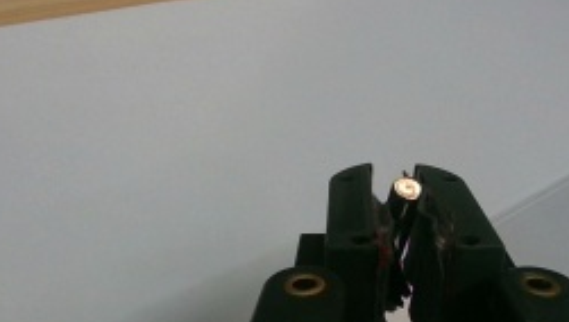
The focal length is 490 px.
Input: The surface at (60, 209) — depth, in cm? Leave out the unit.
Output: 16.7
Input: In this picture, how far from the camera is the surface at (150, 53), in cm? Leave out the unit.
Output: 23.3
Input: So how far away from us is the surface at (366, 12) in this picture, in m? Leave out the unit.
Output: 0.277
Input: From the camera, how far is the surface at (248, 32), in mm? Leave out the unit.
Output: 252
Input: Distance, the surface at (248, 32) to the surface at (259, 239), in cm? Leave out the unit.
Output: 12.7
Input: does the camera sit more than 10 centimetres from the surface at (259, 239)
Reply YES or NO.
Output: YES.
